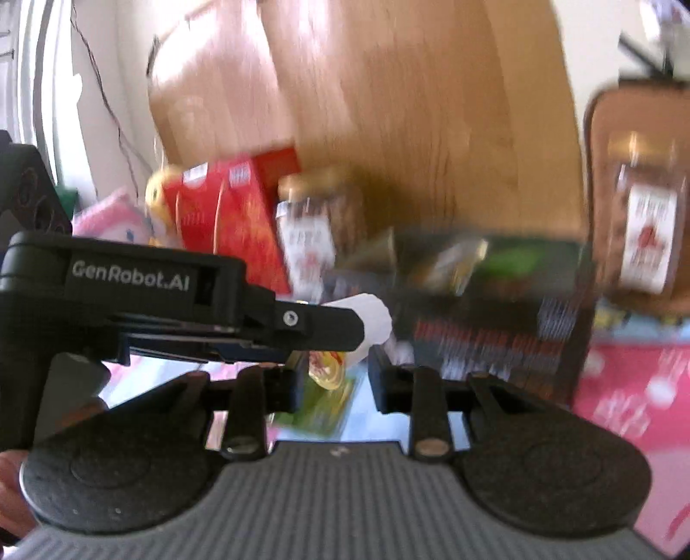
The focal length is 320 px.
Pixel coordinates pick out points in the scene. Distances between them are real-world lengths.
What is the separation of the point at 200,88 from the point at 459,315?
594 mm

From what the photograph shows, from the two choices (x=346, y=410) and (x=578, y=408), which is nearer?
(x=578, y=408)

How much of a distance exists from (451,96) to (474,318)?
302 millimetres

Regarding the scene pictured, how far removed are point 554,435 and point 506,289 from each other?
0.13m

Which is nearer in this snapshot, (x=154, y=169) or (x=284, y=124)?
(x=284, y=124)

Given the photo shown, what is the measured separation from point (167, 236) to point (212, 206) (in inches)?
5.96

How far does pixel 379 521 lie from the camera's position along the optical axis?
38 mm

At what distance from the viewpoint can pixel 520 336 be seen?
172 mm

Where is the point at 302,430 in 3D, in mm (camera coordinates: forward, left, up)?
(208, 24, -109)

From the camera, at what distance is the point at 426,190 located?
0.42 metres

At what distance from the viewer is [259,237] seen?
1.334 feet

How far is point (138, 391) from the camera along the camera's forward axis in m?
0.28

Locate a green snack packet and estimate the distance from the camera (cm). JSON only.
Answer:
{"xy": [324, 409], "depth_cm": 22.4}

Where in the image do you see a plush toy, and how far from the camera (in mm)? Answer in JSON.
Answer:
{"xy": [117, 224], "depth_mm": 405}

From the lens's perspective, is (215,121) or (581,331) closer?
(581,331)

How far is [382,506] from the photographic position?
0.04m

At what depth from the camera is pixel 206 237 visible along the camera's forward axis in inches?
17.56

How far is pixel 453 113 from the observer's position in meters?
0.35

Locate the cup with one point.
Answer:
(328, 366)

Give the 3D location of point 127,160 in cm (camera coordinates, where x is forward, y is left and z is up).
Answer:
(63.7, 52.1, 28.6)
